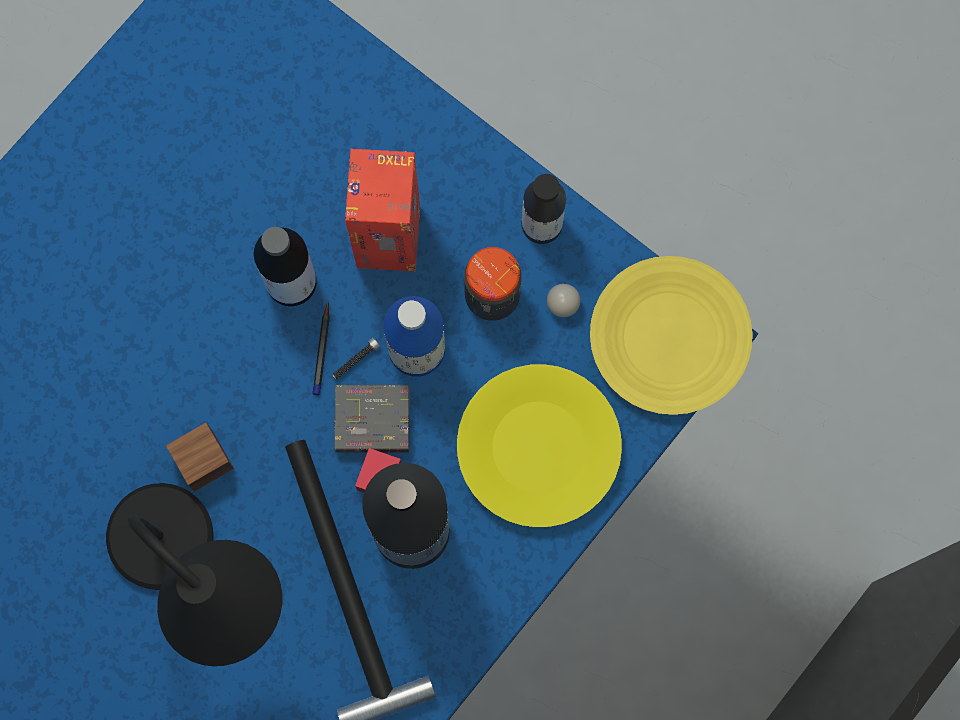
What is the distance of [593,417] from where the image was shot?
2.293 meters

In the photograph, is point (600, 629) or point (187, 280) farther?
point (600, 629)

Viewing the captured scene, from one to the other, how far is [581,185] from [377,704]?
124.0 cm

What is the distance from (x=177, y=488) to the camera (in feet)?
7.452

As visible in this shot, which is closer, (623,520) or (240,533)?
(240,533)

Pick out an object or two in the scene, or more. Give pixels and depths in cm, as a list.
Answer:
- box (383, 209): 213.9 cm

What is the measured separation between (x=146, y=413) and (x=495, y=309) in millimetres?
429

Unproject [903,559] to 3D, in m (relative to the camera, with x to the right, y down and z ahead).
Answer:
(0.666, 0.314, 3.089)

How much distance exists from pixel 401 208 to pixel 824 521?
1224mm

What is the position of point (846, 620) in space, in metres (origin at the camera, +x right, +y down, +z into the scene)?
(0.564, 0.401, 3.022)

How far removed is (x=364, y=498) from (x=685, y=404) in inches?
17.50

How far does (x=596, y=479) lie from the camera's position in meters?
2.276

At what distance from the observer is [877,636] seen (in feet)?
8.431

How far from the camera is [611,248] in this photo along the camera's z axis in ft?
7.699

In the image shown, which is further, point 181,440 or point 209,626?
point 181,440

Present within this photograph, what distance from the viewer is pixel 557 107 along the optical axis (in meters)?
3.241

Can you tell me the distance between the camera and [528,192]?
2234mm

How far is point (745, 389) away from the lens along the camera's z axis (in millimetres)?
3145
